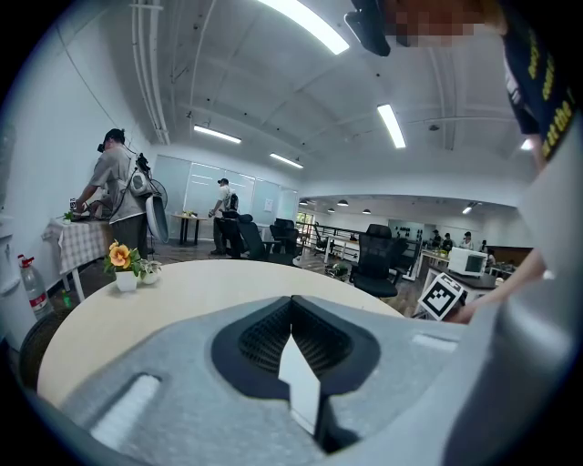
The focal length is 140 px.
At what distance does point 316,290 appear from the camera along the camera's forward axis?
55.2cm

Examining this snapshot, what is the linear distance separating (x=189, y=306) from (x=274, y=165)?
539.2cm

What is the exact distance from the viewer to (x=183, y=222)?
298.7cm

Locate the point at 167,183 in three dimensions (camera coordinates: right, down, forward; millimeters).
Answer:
(-3463, -1295, 2974)

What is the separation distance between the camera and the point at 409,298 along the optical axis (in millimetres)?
1936

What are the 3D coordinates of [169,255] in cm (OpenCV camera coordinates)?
(-233.7, 50.1, 213.2)

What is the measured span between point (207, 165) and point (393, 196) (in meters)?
5.473

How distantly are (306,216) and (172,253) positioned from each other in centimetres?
469.5

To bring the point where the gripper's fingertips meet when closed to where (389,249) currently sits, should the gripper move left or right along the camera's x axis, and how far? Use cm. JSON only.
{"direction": "right", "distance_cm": 127.7}

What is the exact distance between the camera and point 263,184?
4.859 metres

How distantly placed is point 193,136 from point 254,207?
10.009ft

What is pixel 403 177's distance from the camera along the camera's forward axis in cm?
295.7

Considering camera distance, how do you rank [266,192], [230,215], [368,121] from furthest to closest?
[266,192]
[368,121]
[230,215]

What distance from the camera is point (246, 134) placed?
3.697 m

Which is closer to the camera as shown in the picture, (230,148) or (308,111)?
(308,111)

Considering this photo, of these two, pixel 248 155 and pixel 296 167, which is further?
pixel 296 167

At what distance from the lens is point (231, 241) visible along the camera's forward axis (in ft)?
6.991

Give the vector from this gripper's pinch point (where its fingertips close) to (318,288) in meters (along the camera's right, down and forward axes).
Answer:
(0.114, 0.209, 0.469)

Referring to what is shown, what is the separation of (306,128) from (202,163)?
321.8cm

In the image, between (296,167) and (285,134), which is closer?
(285,134)

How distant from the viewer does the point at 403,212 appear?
18.361 feet

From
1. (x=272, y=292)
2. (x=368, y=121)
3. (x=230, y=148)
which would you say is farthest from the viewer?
(x=230, y=148)

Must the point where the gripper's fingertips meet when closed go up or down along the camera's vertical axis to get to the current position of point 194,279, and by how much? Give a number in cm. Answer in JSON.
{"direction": "down", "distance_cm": 13.6}

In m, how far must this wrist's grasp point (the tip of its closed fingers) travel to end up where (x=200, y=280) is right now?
0.502

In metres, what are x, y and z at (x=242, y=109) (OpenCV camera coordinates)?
(-1.241, -3.100, 2.772)

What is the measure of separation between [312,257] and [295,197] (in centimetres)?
287.0

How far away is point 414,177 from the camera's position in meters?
2.719
